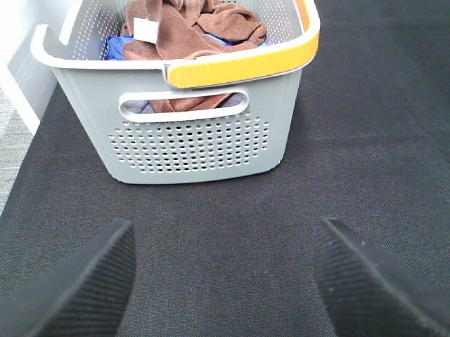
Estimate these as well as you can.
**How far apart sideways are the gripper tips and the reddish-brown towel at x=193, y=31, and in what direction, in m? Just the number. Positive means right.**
-0.037

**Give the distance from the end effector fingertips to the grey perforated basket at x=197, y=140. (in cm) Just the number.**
25.7

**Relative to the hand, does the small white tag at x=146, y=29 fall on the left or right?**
left

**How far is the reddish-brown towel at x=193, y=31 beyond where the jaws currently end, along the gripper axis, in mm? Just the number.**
429

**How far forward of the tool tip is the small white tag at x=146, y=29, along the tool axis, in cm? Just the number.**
37.5

